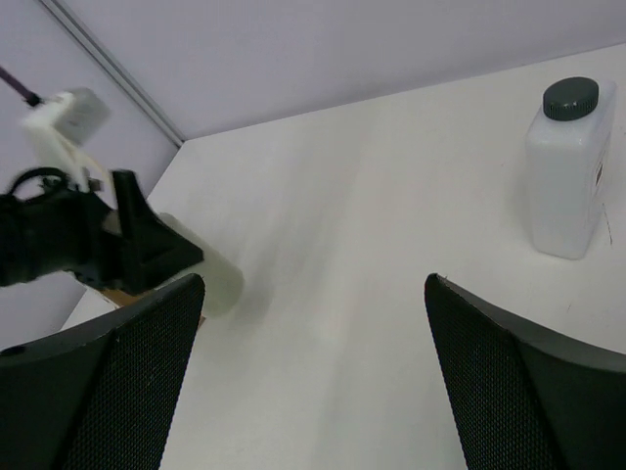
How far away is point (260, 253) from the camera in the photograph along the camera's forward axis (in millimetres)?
607

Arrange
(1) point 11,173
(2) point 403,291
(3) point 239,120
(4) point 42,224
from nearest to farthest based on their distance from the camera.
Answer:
(4) point 42,224, (2) point 403,291, (1) point 11,173, (3) point 239,120

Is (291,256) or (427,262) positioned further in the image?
(291,256)

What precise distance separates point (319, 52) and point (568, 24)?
380 millimetres

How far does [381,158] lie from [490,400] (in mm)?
539

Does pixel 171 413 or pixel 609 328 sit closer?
pixel 171 413

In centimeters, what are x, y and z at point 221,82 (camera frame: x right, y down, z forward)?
(-20.3, -32.8, 80.5)

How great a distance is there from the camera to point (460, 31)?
1.896 feet

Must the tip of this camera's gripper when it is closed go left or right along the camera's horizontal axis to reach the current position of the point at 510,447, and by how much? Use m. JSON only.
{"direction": "right", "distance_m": 0.044}

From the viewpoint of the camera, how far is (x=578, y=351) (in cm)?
7.6

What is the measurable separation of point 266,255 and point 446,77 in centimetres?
42.4

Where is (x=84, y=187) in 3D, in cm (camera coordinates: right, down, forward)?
(-17.4, -3.8, 28.3)

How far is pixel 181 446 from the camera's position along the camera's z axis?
468 millimetres

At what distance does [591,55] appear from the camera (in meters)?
0.527

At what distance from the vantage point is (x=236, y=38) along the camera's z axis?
2.316 feet

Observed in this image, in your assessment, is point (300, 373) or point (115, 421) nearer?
point (115, 421)

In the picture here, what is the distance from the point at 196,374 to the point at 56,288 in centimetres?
44.8

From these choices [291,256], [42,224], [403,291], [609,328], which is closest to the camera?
[42,224]

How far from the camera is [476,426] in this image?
0.101 m

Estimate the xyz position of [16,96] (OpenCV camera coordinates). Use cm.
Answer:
(-56.9, -26.7, 71.5)

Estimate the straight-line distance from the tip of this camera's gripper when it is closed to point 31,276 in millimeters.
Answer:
242

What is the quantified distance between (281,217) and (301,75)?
29.6cm

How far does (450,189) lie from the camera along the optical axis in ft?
1.652

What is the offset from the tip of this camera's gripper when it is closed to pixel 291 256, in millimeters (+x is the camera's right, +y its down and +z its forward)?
(-37, 10, 422)

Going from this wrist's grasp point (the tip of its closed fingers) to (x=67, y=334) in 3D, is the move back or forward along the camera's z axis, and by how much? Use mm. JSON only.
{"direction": "back", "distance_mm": 60}

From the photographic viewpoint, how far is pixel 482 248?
434mm

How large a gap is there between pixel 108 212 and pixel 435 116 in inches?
19.36
